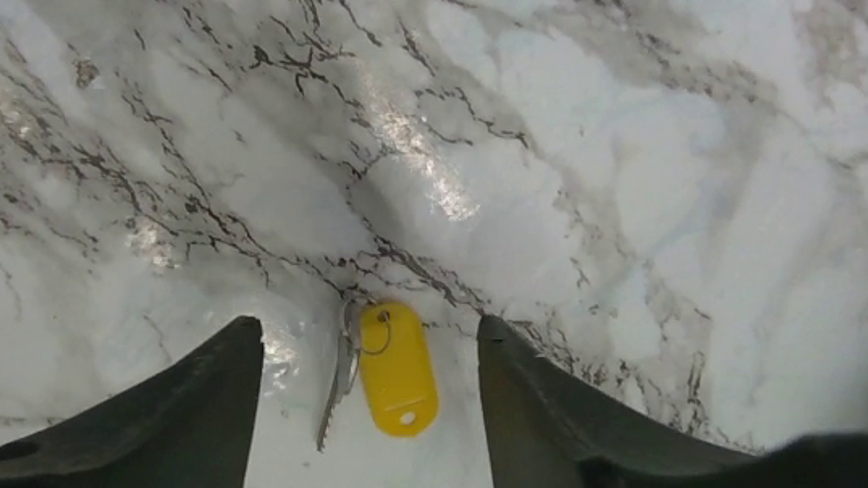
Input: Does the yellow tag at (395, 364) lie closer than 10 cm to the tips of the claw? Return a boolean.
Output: True
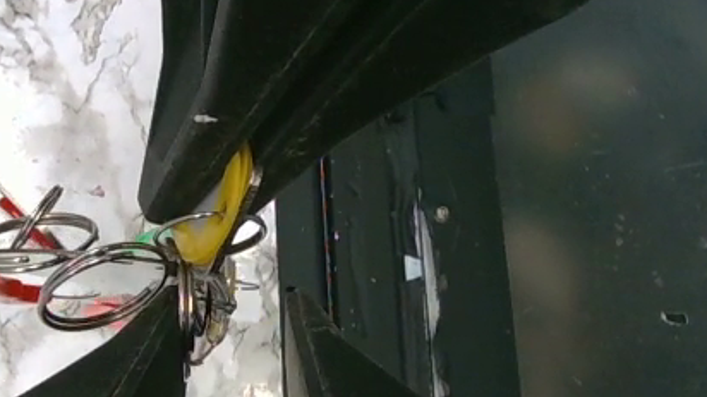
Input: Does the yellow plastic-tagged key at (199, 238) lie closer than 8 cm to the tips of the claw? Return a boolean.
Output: True
